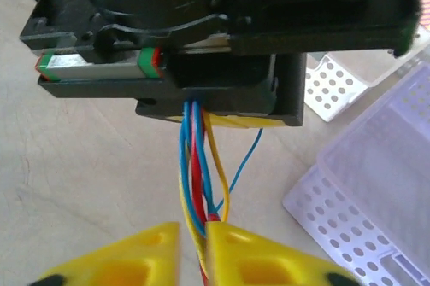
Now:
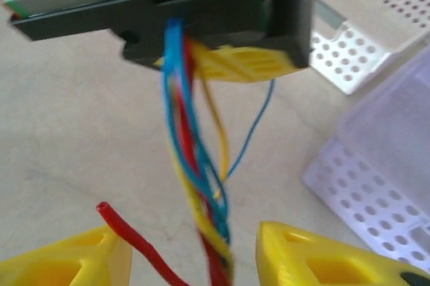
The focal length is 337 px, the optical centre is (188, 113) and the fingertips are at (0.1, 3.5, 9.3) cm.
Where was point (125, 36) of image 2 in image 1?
[143, 99]
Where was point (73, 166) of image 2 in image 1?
[63, 187]
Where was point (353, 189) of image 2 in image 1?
[330, 217]
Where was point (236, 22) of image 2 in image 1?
[247, 107]
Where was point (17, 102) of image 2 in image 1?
[8, 120]
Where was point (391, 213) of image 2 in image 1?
[363, 240]
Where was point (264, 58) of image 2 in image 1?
[263, 121]
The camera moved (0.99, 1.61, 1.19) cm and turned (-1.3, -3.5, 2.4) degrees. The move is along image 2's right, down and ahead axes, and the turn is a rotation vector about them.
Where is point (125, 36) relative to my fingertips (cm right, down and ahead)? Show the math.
In image 1: (143, 99)
Lens distortion: small
Without the rotation = (143, 99) rotated by (1.3, 3.5, -2.4) degrees = (163, 93)
Parallax in y = 93 - 36 = 57 px
Pixels from centre = 93 - 113 = -20 px
Depth = (focal length * move down - pixels from centre * move ahead) / parallax = (337 * 1.61 - (-20) * 1.19) / 57 = (542.57 - (-23.8)) / 57 = 566.37 / 57 = 9.9 cm
Right of the camera = (x - centre x) * depth / focal length = (125 - 188) * 9.9 / 337 = -1.9 cm
Down from the camera = (y - centre y) * depth / focal length = (36 - 113) * 9.9 / 337 = -2.3 cm
From the fingertips = (right, down, depth) - fingertips = (-1.9, -2.3, 9.9) - (0.1, 3.5, 9.3) = (-2.0, -5.8, 0.6) cm
Is that point where the fingertips would close? no
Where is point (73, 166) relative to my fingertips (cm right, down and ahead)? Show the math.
In image 1: (63, 187)
Lens distortion: small
Without the rotation = (63, 187) rotated by (1.3, 3.5, -2.4) degrees = (89, 182)
Parallax in x = 89 - 73 = 16 px
Pixels from centre = 89 - 188 = -99 px
Depth = (focal length * move right - pixels from centre * move ahead) / parallax = (337 * 0.99 - (-99) * 1.19) / 16 = (333.63 - (-117.81)) / 16 = 451.44 / 16 = 28.2 cm
Right of the camera = (x - centre x) * depth / focal length = (73 - 188) * 28.2 / 337 = -9.6 cm
Down from the camera = (y - centre y) * depth / focal length = (166 - 113) * 28.2 / 337 = 4.4 cm
From the fingertips = (right, down, depth) - fingertips = (-9.6, 4.4, 28.2) - (0.1, 3.5, 9.3) = (-9.7, 0.9, 18.9) cm
Is that point where the fingertips would close? no
